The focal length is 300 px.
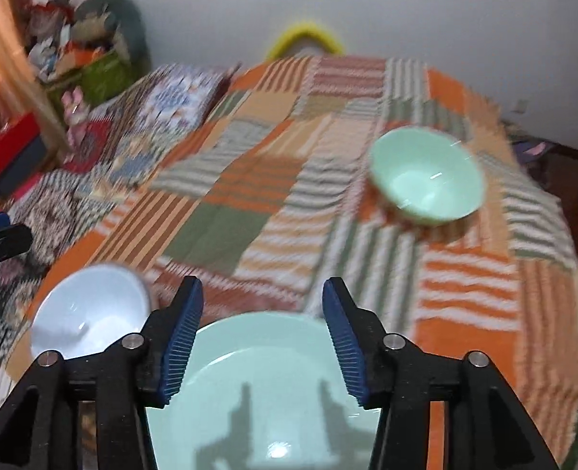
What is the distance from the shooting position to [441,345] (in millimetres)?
222

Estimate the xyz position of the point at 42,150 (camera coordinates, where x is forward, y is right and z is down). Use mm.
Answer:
(758, -875, -290)

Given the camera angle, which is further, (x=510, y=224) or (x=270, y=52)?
(x=270, y=52)

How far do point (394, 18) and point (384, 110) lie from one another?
3.131 ft

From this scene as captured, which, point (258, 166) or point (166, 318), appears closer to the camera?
point (166, 318)

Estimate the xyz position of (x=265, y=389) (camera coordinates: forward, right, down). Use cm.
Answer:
(21.4, -1.6, 12.4)

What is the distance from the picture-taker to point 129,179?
56.5 centimetres

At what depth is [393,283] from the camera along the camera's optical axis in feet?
0.898

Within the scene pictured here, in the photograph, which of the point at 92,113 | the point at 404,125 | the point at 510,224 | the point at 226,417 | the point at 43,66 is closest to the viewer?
the point at 226,417

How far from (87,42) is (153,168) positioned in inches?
51.11

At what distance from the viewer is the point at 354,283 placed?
0.907 ft

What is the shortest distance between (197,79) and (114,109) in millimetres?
299

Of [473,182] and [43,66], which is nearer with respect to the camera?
[473,182]

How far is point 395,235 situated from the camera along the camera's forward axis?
0.305 m

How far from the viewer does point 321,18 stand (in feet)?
3.688

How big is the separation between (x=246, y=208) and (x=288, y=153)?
128 millimetres

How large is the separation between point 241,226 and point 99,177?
0.514 metres

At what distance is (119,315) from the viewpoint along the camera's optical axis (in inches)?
10.87

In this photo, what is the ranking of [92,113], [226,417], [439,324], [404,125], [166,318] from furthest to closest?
[92,113] > [404,125] > [439,324] > [226,417] > [166,318]

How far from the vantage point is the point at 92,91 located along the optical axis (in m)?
1.086

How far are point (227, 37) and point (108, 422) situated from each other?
63.76 inches

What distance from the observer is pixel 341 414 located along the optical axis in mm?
192

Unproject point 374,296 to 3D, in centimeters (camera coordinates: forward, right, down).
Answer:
(26.6, 8.0, 5.8)
